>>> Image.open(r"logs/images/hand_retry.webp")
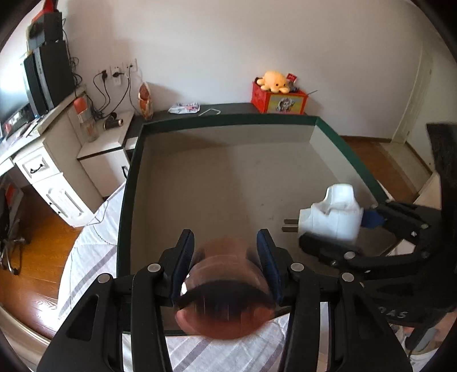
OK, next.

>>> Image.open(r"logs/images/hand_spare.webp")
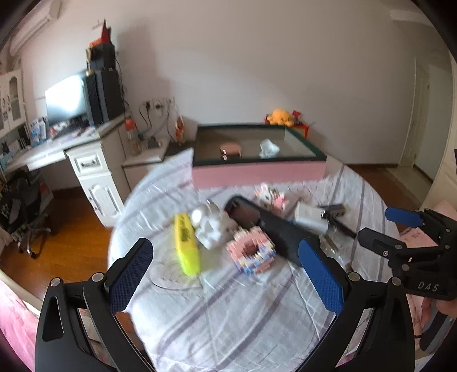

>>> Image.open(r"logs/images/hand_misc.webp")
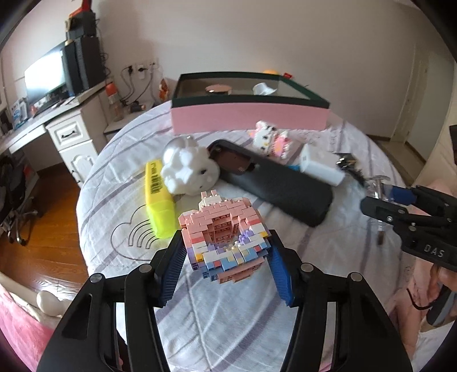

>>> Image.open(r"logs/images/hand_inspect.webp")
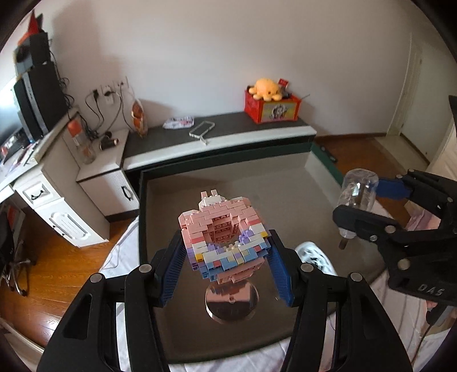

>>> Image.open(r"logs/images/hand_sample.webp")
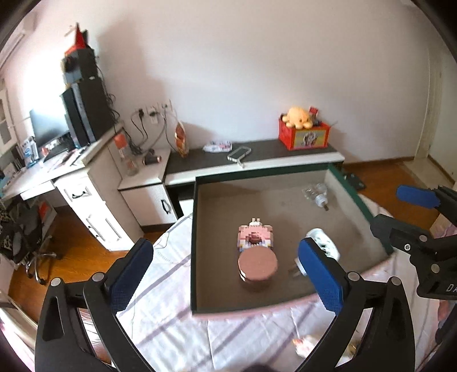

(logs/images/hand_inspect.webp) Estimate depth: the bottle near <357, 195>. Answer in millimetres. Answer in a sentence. Looking through the camera, the bottle near <357, 195> is about 123 millimetres away.
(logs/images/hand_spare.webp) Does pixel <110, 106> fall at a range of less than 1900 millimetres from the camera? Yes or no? Yes
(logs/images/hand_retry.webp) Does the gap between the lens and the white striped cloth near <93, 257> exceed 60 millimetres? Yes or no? Yes
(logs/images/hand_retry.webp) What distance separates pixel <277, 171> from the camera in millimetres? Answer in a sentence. The camera is separated from pixel <277, 171> by 236 millimetres.
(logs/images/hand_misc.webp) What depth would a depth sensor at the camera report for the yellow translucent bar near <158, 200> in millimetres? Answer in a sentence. The estimated depth of the yellow translucent bar near <158, 200> from the camera is 148 millimetres.
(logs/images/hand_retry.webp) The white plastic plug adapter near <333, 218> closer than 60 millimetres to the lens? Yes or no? No
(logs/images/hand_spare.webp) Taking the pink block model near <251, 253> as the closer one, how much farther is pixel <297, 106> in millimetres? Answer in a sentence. From the viewpoint, pixel <297, 106> is farther than the pink block model near <251, 253> by approximately 1168 millimetres.
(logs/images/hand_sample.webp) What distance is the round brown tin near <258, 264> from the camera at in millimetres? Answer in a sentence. From where the picture was taken, the round brown tin near <258, 264> is about 182 millimetres away.
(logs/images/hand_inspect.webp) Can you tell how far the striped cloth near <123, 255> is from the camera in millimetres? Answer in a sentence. From where the picture was taken, the striped cloth near <123, 255> is about 194 millimetres away.
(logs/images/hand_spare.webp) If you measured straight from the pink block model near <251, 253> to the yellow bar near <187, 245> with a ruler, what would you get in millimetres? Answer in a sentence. The distance from the pink block model near <251, 253> to the yellow bar near <187, 245> is 80 millimetres.
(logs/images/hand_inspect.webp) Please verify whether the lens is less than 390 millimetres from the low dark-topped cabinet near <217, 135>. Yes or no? No
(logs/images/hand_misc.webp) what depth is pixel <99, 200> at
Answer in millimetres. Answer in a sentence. Pixel <99, 200> has a depth from the camera of 159 millimetres.
